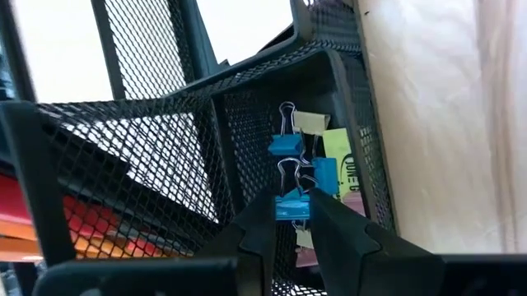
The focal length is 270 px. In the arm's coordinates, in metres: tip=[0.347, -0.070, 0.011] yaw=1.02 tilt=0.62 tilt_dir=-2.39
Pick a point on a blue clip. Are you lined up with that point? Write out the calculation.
Blue clip: at (324, 164)
Spot straight below the gripper: (314, 182)
Offset right in the image ≈ 0.005 m
Offset up in the image ≈ 0.009 m
Image right, in the arm's axes = (cos(yaw), sin(yaw)) = (cos(1.02), sin(1.02)) = (0.523, 0.852)
Image up, in the arm's axes = (-sin(yaw), cos(yaw)) = (-0.852, 0.523)
Move = offset right * image right + offset up * image up = 0.005 * (0.523, 0.852) + 0.009 * (-0.852, 0.523) = (-0.005, 0.009) m
Goal = tip + move = (0.347, -0.070) + (-0.005, 0.009) = (0.342, -0.061) m
Length of the move = sqrt((-0.005)^2 + 0.009^2) = 0.010 m
Lined up (within 0.02 m)? 0.010 < 0.02, so yes
